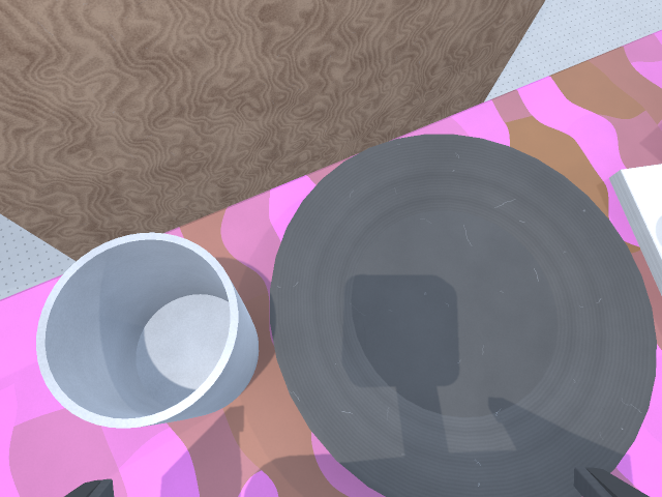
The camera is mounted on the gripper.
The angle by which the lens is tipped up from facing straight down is 20°.
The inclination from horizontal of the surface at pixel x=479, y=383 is 0°.
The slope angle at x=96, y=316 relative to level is 90°.
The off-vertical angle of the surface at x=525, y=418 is 70°.
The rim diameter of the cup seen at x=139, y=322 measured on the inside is 6.3 cm.
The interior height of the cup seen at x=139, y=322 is 8.4 cm.
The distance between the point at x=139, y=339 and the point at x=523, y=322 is 21.8 cm.
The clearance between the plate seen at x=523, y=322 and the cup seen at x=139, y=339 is 0.8 cm.
